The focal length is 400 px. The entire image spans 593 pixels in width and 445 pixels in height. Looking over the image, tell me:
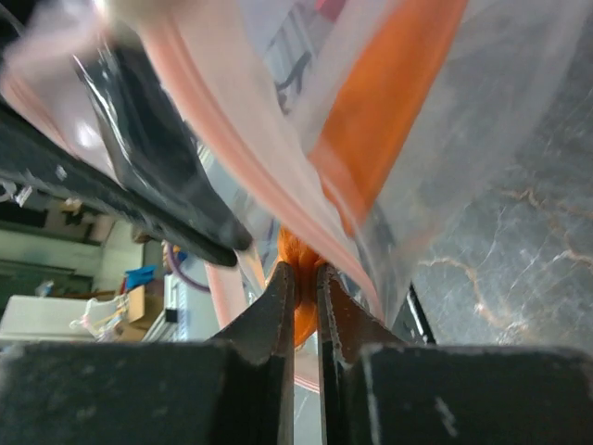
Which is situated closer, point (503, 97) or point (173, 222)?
point (173, 222)

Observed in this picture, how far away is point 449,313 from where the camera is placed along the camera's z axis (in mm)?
285

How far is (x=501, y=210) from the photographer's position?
26.9 centimetres

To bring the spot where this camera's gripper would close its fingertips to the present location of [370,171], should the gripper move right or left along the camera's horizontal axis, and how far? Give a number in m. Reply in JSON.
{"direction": "right", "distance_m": 0.021}

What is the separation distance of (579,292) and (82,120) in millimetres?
252

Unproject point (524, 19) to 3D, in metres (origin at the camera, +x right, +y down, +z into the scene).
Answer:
(0.168, -0.149, 0.286)

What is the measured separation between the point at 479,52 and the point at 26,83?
1.047 ft

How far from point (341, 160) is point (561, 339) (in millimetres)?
183

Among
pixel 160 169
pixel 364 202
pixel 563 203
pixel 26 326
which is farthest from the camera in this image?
pixel 26 326

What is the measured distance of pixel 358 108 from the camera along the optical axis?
0.138 m

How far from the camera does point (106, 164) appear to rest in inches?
4.25

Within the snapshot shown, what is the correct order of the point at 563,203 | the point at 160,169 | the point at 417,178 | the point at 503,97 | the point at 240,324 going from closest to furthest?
the point at 240,324
the point at 160,169
the point at 563,203
the point at 503,97
the point at 417,178

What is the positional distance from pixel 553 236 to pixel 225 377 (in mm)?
261

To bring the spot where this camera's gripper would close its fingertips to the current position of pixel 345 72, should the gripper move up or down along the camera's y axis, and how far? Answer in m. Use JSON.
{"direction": "up", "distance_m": 0.069}

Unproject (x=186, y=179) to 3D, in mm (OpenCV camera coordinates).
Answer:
(-31, -12, 115)

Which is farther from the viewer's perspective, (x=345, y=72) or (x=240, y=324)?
(x=345, y=72)

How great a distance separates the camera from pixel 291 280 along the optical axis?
12.3 cm

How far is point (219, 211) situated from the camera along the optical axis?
117mm

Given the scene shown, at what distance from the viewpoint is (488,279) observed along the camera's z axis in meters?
0.266

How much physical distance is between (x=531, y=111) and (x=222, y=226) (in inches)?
9.76

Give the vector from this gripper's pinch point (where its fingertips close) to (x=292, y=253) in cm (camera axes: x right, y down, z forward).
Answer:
(-0.6, -0.7, -1.2)

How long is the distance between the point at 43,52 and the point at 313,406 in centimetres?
10.5

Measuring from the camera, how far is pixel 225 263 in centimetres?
12.1

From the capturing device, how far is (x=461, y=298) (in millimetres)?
280

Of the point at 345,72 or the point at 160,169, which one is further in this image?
the point at 345,72

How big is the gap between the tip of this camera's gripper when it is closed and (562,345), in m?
0.171

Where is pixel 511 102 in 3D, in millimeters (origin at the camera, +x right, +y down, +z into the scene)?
(155, -86, 281)
